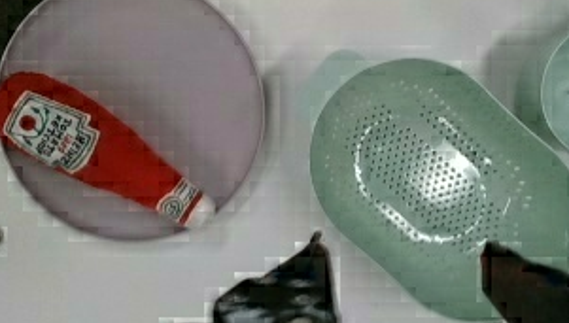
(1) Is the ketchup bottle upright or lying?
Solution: Lying
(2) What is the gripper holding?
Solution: Nothing
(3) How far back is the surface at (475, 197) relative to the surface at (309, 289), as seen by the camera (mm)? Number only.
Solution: 414
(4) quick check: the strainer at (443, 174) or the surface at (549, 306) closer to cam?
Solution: surface at (549, 306)
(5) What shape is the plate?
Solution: Round and flat
